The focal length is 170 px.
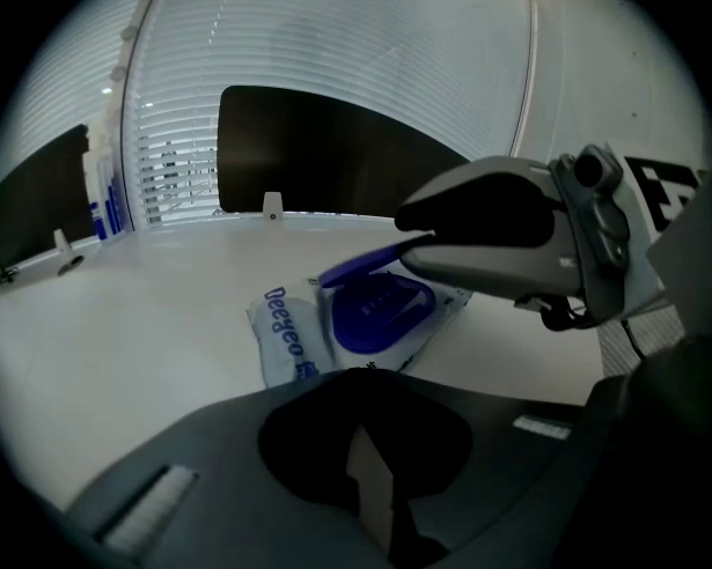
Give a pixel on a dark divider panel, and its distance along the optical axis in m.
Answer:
(325, 148), 0.281 m

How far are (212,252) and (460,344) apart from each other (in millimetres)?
330

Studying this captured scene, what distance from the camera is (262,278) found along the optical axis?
0.178 m

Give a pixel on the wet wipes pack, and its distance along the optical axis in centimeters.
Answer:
(293, 342), 10.2 centimeters

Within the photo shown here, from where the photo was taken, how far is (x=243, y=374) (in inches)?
3.81

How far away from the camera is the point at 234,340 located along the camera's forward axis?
113 millimetres

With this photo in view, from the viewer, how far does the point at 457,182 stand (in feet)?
0.287

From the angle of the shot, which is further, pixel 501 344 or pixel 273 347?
pixel 501 344

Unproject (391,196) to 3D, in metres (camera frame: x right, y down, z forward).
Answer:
(0.088, -0.219, 0.399)

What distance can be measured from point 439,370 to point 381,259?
11.8 cm

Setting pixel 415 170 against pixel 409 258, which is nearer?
pixel 409 258

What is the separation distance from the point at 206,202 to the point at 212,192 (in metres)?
0.026

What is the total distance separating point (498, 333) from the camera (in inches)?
7.78

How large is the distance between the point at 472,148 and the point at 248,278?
736 mm

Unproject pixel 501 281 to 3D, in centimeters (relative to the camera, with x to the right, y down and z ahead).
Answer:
(6.8, -0.1, 6.7)

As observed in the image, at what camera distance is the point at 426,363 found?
148 mm

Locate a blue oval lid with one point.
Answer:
(380, 312)

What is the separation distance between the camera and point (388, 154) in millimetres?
331

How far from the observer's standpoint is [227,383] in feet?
0.291

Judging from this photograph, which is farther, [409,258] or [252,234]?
[252,234]
